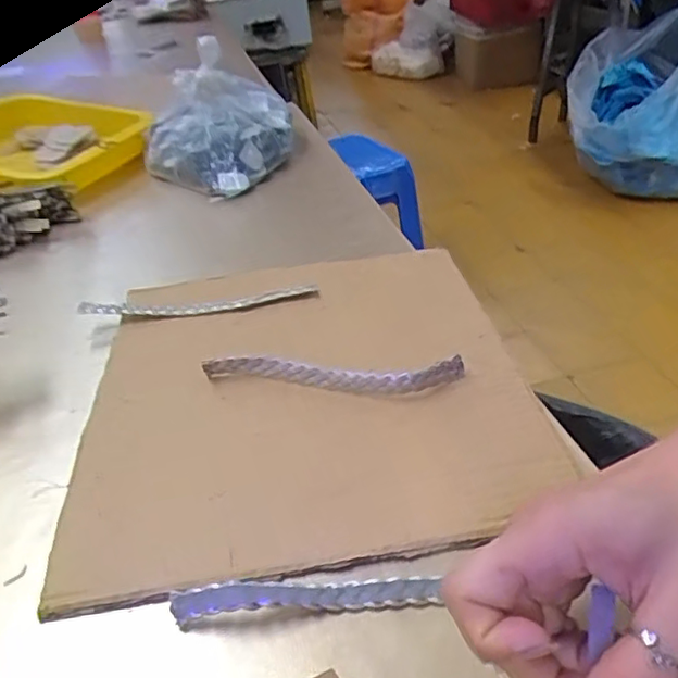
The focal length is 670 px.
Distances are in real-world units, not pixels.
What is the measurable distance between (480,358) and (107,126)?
66.7cm

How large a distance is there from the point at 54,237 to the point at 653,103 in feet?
5.921

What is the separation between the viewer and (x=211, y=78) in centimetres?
71.3

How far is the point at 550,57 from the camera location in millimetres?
2335

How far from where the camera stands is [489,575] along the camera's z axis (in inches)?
8.91

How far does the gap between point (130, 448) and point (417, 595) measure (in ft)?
0.607

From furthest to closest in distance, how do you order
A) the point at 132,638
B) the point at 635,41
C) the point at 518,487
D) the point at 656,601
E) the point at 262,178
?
the point at 635,41 → the point at 262,178 → the point at 518,487 → the point at 132,638 → the point at 656,601

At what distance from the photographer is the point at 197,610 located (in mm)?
290

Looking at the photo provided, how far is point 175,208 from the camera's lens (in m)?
0.671

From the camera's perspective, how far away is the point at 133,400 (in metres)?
0.417

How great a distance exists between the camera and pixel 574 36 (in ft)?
7.838

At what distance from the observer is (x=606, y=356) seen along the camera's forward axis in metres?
1.524

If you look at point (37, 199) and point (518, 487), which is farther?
point (37, 199)

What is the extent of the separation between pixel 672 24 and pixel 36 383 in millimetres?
2158

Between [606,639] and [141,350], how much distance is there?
0.337 metres

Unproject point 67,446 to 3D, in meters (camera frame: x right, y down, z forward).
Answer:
(-0.158, 0.062, 0.391)

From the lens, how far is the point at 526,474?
0.344 metres

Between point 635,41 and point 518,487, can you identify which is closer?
point 518,487

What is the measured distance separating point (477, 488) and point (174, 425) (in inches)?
7.01

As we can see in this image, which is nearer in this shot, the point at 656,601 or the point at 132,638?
the point at 656,601

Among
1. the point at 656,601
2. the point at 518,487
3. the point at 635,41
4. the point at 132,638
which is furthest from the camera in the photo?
the point at 635,41

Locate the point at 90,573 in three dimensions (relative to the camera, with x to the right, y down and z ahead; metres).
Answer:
(-0.117, 0.110, 0.316)

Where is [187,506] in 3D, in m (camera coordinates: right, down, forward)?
(-0.078, 0.086, 0.345)
